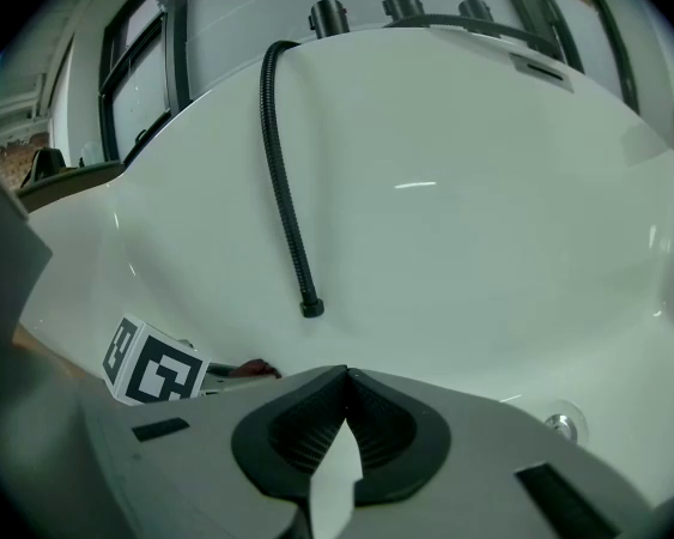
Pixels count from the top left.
how far away is point (242, 359) from the camera in this shot

around 248 millimetres

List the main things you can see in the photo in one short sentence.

A white tub with a dark flexible hose hanging into it, a box with black-and-white square markers, a round metal fitting, and dark-framed windows behind.

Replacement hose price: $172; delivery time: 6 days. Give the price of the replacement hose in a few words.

$172

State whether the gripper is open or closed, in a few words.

Closed, or nearly so.

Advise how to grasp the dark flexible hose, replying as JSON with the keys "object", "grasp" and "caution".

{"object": "dark flexible hose", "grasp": "pinch it across its width just above the end fitting", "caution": "move slowly, as it bends and is held at the top, and avoid scratching the white surface"}

Estimate the true distance between the black hose @ (280, 180) and point (274, 217).

around 43 millimetres

